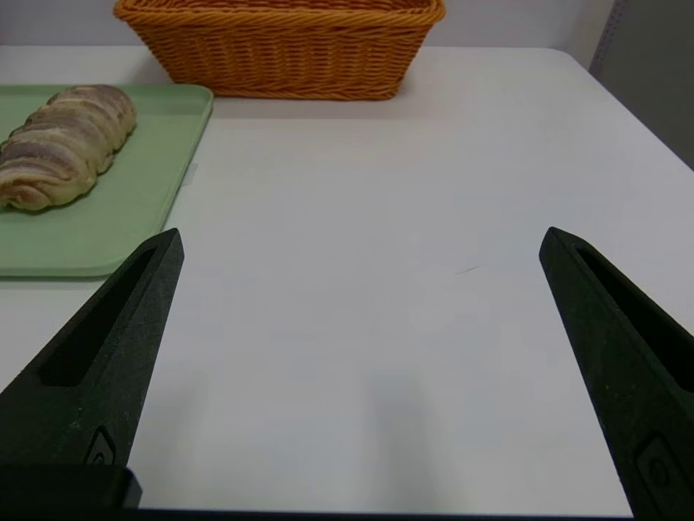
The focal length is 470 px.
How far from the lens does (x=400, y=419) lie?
21.7cm

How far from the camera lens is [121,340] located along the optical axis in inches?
3.19

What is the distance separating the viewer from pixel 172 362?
0.766 feet

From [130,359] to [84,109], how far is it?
335 mm

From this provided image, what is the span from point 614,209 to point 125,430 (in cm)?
35.7

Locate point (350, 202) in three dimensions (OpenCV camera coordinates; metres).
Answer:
(0.002, -0.042, 0.342)

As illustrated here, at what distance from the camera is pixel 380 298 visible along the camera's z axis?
0.27 metres

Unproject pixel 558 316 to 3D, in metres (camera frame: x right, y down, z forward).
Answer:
(0.118, 0.031, 0.268)

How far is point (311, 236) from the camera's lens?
0.31 metres

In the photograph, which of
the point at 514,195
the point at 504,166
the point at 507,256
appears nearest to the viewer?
the point at 507,256

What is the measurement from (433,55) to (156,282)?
550 millimetres

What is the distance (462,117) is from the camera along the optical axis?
44.9cm

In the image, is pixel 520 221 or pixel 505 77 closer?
pixel 520 221

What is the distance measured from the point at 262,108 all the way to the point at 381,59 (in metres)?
0.12

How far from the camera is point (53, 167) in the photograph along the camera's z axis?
0.30 meters

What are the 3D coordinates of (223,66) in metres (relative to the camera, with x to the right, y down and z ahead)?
(-0.117, -0.183, 0.437)

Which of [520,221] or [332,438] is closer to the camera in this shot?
[332,438]

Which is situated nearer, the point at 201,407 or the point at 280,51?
the point at 201,407

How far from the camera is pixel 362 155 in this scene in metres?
0.39

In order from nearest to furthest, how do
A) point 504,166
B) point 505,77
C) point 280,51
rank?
point 504,166, point 280,51, point 505,77

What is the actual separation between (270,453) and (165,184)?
22.8 centimetres

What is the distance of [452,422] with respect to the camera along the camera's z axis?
0.22 metres

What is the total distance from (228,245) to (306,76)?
8.74 inches
